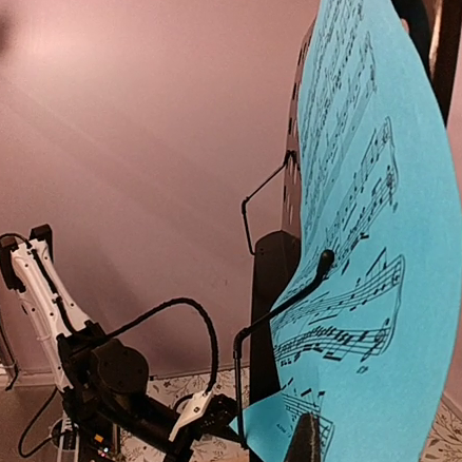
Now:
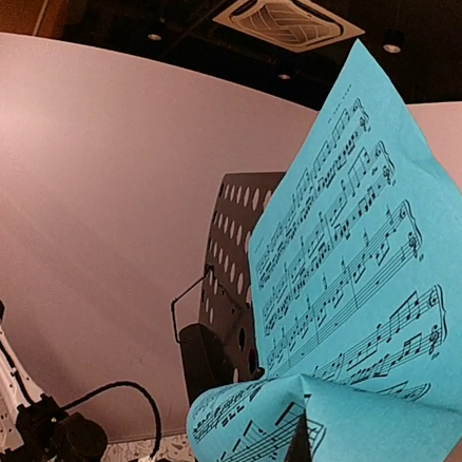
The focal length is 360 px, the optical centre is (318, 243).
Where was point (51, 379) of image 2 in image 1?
[124, 307]
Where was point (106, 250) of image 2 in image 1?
[177, 159]
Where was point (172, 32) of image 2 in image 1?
out of view
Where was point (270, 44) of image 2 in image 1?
out of view
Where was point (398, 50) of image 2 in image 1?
out of view
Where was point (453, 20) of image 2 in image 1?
out of view
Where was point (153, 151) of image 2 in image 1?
[224, 44]
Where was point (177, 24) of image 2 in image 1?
out of view
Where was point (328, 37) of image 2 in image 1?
out of view
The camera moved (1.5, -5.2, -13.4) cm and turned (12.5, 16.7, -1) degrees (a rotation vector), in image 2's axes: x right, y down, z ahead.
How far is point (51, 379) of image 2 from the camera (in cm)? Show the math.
Same point in image 1: (124, 307)
Lens distortion: too large to triangulate
Depth ~ 66.2 cm
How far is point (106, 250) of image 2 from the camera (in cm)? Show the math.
Same point in image 1: (177, 159)
Lens distortion: too large to triangulate
Depth ~ 71.8 cm
